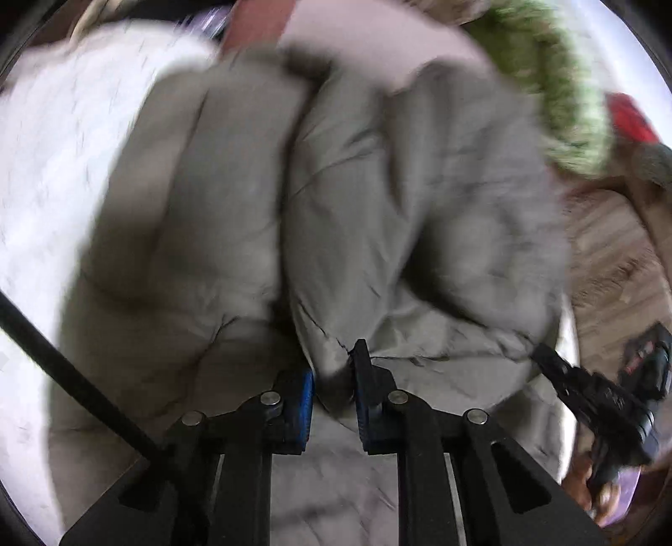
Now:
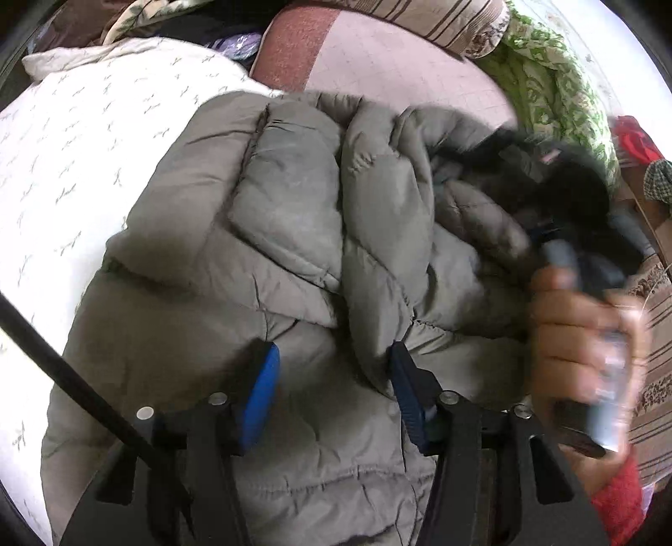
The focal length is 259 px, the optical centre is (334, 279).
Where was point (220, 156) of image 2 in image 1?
[164, 155]
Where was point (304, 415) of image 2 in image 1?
hidden
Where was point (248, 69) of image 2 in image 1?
[214, 45]
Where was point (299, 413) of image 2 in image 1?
hidden
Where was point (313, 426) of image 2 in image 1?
hidden
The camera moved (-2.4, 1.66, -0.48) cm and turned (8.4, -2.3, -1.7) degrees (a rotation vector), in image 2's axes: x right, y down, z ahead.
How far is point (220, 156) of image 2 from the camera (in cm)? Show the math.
In image 1: (164, 155)
Lens distortion: too large to triangulate
Depth by eye ≈ 13.3 cm
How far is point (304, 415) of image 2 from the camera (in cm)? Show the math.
In image 1: hidden, so can't triangulate
Depth by eye ≈ 11.6 cm
